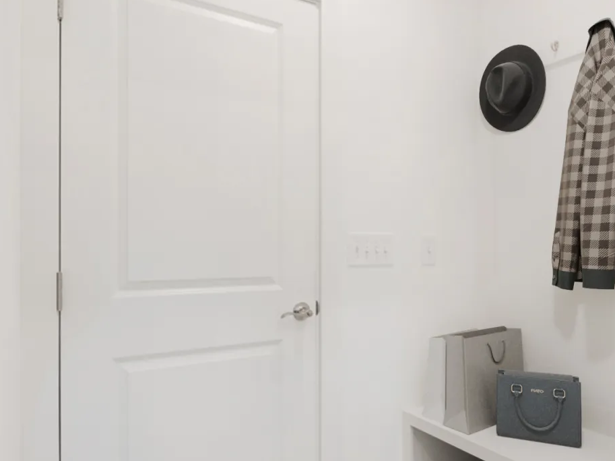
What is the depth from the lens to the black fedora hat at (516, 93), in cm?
186.4
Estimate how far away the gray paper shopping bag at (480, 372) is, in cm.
161.2
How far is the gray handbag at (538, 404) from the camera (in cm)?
151.8
